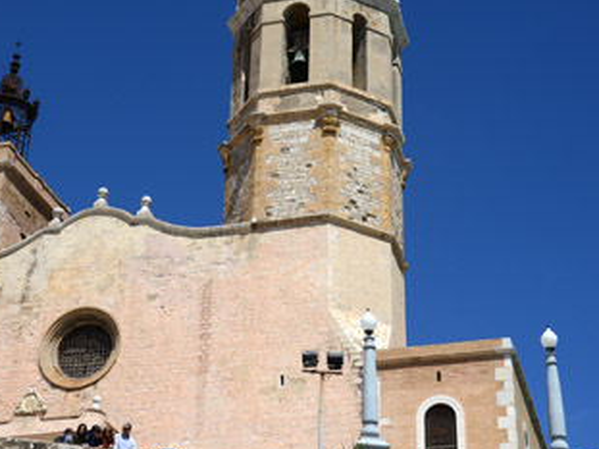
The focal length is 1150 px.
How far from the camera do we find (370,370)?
16620 mm

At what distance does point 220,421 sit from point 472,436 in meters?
5.32

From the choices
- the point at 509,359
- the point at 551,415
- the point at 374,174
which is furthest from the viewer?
the point at 374,174

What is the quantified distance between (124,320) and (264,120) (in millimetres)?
6055

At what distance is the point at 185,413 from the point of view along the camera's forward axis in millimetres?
24895

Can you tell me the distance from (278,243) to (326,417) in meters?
4.41

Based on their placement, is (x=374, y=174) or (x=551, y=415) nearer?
(x=551, y=415)

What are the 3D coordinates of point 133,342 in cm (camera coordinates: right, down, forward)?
(-373, 264, 2606)

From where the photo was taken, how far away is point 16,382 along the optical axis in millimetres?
26373

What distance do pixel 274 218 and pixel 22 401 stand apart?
23.0ft

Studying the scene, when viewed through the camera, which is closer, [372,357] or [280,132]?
[372,357]

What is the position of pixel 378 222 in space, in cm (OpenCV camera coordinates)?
(187, -5, 2725)

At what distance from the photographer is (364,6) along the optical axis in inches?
1201

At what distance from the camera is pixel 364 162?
28.0m

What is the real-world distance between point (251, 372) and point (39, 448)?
796 cm

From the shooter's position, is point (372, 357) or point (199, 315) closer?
point (372, 357)

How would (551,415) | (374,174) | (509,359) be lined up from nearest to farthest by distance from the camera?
(551,415) < (509,359) < (374,174)

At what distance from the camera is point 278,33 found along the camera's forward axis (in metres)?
30.1

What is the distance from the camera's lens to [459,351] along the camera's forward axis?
2368 centimetres

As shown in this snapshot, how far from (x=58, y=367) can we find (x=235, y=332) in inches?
169

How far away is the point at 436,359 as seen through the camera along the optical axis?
937 inches

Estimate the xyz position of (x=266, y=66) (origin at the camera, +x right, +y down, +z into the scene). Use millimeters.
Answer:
(-840, -4055, 29464)

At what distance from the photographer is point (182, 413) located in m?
24.9
